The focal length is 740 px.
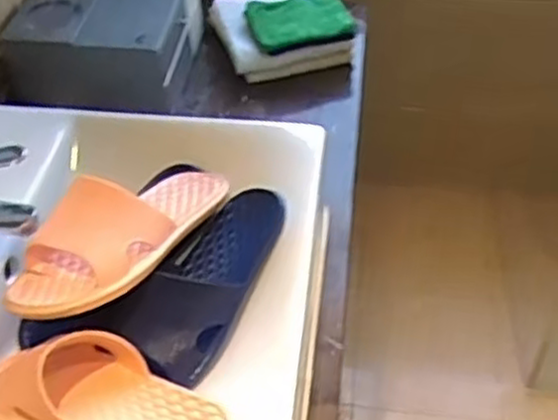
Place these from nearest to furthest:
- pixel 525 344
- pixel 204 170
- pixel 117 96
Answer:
pixel 204 170 < pixel 117 96 < pixel 525 344

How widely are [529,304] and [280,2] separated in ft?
4.200

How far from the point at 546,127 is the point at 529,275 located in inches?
18.95

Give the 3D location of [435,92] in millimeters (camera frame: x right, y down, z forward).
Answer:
(340, -254, 1591)

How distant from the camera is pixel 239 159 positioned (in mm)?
808

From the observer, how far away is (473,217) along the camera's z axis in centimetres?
186.3

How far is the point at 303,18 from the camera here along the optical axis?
3.539 feet

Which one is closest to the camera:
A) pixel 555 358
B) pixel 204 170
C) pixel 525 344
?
pixel 204 170

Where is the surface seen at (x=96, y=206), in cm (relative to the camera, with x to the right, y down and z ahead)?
(-16.9, -0.4, 68.7)

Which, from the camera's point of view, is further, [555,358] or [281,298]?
[555,358]

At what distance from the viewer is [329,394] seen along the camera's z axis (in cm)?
79.9

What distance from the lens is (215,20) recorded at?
3.736 ft

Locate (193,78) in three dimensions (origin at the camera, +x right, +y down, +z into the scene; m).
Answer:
(-0.128, -0.197, 1.106)

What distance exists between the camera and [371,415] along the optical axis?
157.5cm

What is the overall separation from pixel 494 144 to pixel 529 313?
1.904 ft

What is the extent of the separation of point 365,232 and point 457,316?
390 mm

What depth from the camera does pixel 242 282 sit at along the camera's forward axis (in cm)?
73.1

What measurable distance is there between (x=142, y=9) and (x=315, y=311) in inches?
18.76

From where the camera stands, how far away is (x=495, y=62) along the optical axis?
1.511 metres

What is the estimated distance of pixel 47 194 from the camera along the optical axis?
88.4 cm

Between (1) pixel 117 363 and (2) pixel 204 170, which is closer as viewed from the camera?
(1) pixel 117 363

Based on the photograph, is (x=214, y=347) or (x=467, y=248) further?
(x=467, y=248)

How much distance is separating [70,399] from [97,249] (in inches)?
5.21
